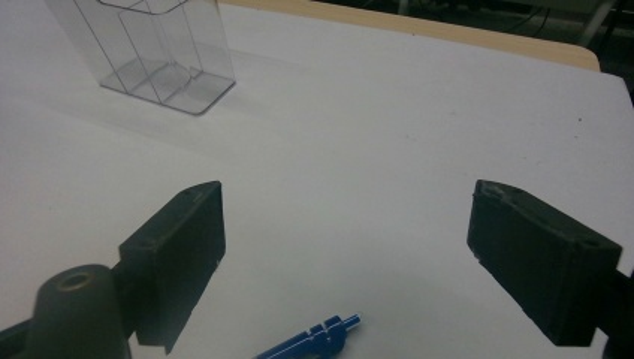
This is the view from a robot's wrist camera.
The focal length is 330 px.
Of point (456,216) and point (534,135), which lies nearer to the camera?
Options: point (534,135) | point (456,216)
point (456,216)
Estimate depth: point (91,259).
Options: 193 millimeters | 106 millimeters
193 millimeters
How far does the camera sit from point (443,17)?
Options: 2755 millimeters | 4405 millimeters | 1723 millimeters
1723 millimeters
